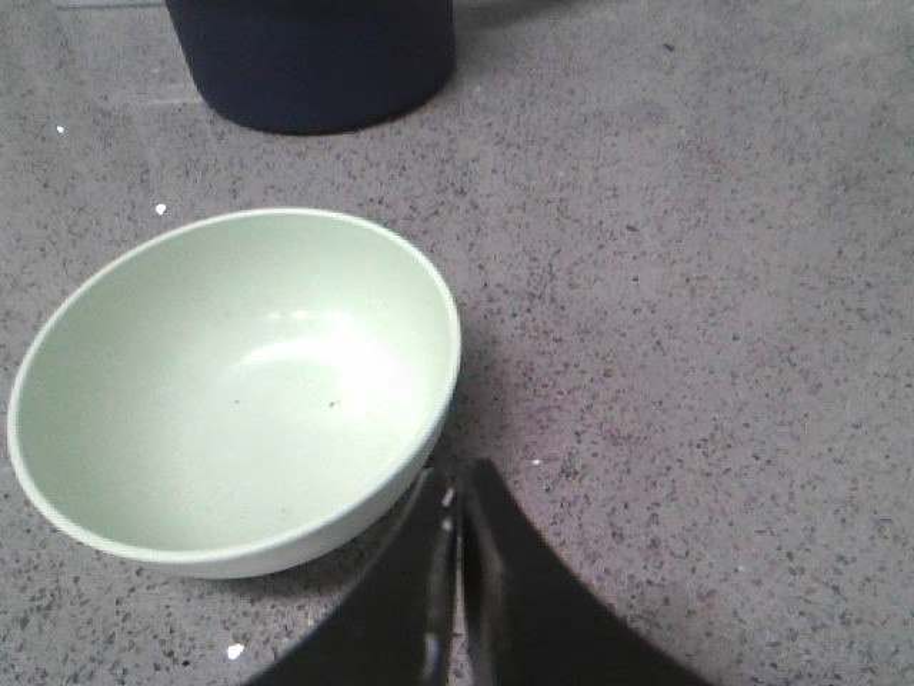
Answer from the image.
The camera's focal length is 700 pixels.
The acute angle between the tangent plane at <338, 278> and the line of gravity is 18 degrees.
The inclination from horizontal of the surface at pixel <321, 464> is 4 degrees.
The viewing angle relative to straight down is 40 degrees.
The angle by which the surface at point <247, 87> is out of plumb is 2 degrees.
